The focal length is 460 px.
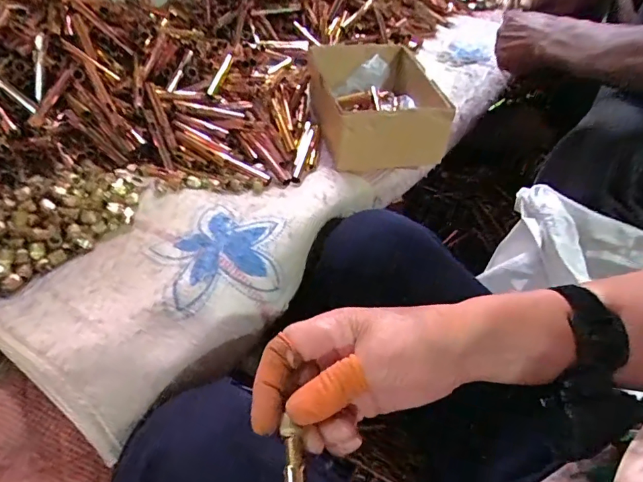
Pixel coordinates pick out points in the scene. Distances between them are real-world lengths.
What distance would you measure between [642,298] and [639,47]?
11.23 inches

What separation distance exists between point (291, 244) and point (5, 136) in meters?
0.288

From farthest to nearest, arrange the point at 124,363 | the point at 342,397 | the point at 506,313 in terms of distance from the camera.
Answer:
the point at 124,363
the point at 506,313
the point at 342,397

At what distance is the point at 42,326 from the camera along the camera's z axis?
1.137 feet

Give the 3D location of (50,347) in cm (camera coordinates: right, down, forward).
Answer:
(-18.9, 7.4, 32.4)

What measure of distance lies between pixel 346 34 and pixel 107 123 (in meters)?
0.410

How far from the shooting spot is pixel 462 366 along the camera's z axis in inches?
10.65

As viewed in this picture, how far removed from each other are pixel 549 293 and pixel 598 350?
43 mm

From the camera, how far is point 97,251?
412mm

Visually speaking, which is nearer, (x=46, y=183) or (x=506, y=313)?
(x=506, y=313)

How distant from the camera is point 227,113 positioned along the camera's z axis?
0.547 meters

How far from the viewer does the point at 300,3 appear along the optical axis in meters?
0.724

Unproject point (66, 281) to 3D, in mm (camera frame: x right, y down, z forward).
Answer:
(-210, 34, 383)

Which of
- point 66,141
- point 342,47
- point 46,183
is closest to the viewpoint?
point 46,183

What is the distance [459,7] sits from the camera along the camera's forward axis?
902mm

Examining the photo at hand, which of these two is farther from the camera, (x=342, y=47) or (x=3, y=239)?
(x=342, y=47)

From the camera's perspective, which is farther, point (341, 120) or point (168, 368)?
point (341, 120)

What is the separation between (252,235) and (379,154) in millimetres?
185

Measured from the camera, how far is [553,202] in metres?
0.475

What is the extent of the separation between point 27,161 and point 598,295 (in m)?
0.514

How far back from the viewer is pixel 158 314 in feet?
1.163

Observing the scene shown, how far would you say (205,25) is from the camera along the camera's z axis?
29.63 inches

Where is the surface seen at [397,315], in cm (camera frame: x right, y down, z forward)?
(4.4, 4.4, 26.8)
